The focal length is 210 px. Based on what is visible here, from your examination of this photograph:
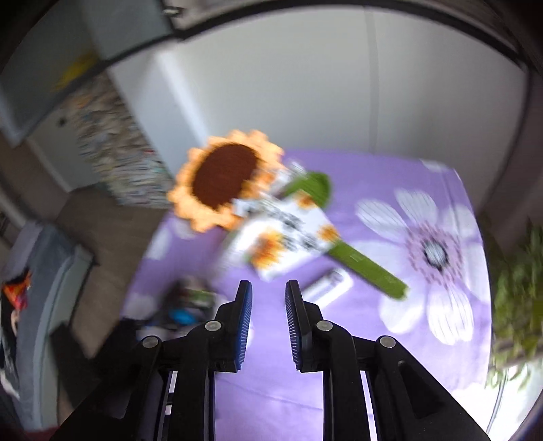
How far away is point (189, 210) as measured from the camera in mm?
320

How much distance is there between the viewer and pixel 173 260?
1.074 feet

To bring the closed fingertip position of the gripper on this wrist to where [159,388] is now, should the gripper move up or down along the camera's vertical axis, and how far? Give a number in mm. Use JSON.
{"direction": "down", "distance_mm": 19}

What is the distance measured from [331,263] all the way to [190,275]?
0.208 m

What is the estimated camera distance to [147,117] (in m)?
0.555

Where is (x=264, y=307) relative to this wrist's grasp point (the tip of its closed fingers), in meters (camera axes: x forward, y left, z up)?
(0.122, 0.008, -0.058)

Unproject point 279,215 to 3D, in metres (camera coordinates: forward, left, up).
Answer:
(0.283, -0.013, 0.023)

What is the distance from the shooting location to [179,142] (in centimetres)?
63.9

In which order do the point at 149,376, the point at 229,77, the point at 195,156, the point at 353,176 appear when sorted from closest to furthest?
the point at 149,376, the point at 353,176, the point at 195,156, the point at 229,77

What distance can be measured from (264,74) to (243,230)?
17.91 inches

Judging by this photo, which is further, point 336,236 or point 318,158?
point 318,158

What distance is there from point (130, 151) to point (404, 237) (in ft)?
3.887

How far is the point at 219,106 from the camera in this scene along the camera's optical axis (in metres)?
0.556

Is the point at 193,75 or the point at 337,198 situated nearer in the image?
the point at 337,198

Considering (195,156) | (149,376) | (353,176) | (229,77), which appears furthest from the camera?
(229,77)

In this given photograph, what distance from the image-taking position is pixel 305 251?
25.2cm

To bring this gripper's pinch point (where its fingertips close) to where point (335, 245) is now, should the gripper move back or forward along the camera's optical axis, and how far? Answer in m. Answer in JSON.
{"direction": "forward", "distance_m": 0.121}

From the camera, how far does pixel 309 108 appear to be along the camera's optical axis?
0.500m

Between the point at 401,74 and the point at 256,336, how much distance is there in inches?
24.55

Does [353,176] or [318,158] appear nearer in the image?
[353,176]

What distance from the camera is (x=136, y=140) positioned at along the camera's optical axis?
2.555 feet

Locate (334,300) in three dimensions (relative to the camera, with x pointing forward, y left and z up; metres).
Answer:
(0.237, -0.078, -0.084)

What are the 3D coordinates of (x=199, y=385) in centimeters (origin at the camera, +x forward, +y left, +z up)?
(4.8, 2.1, -4.6)

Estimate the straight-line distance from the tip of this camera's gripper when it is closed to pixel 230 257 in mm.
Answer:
132

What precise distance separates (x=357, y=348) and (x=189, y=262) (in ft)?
0.982

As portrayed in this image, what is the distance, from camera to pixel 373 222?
281 millimetres

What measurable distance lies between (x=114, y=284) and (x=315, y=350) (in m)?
1.356
